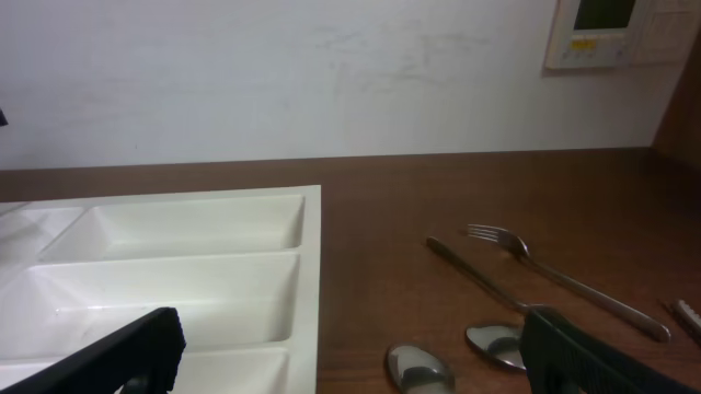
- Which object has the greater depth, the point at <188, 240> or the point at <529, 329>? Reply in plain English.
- The point at <188, 240> is more distant.
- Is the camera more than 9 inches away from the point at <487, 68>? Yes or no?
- Yes.
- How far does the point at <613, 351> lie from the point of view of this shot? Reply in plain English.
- 2.7 inches, roughly.
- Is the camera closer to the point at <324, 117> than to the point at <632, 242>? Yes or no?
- No.
